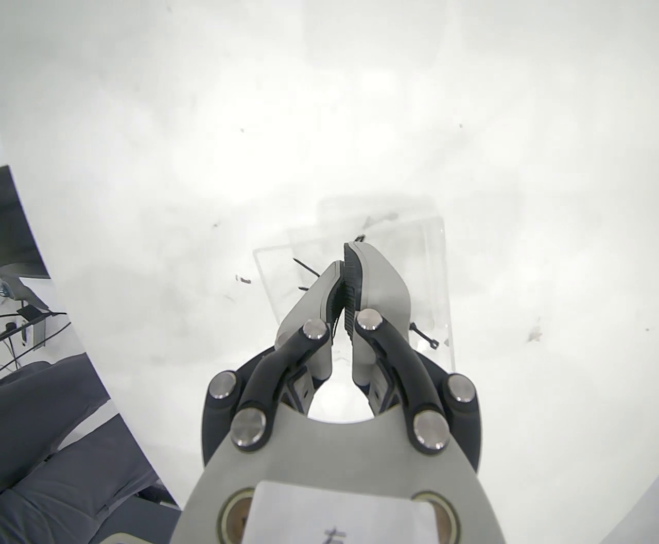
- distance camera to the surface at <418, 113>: 12 centimetres
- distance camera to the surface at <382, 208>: 14 centimetres
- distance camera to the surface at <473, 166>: 13 centimetres
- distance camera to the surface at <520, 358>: 16 centimetres
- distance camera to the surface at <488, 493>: 22 centimetres
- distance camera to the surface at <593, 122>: 11 centimetres
